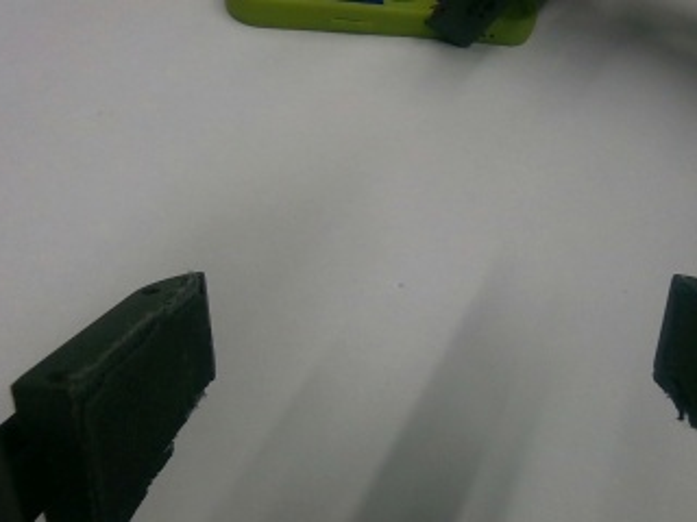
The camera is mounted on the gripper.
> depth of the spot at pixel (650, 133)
It's about 0.212 m away.
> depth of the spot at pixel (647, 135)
It's about 0.211 m away.
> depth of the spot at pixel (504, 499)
It's about 0.125 m away.
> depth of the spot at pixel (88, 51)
It's about 0.194 m away.
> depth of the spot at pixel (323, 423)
It's about 0.130 m away.
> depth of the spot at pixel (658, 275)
It's about 0.170 m away.
